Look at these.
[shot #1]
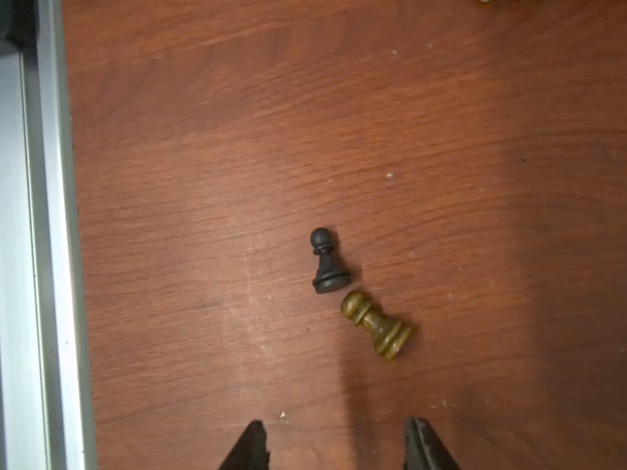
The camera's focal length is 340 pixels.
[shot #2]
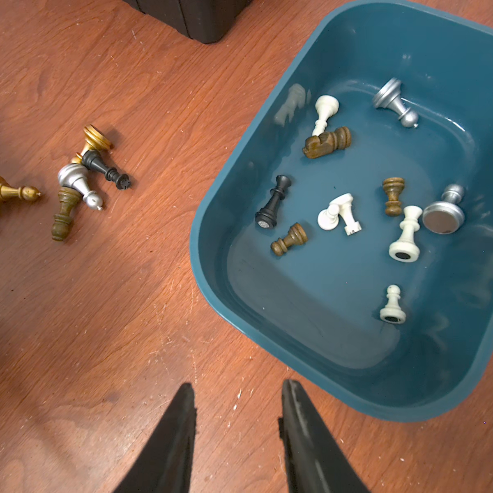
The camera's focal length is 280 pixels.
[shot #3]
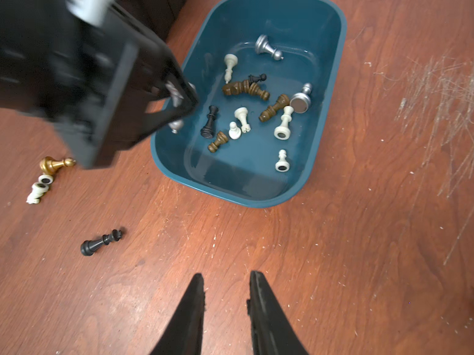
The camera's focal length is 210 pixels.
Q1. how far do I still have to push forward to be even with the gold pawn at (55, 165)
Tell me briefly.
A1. Approximately 0.201 metres.

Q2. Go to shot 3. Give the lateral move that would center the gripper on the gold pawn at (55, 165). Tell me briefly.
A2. Just about 0.254 metres to the left.

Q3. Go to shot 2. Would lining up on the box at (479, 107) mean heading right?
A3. Yep

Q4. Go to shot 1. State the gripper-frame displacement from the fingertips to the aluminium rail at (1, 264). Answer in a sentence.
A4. It's 0.163 metres to the left, 0.010 metres up and 0.078 metres forward.

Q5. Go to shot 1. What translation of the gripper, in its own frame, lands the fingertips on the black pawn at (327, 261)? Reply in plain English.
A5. To get to the black pawn at (327, 261): 0.007 metres to the left, 0.025 metres up and 0.054 metres forward.

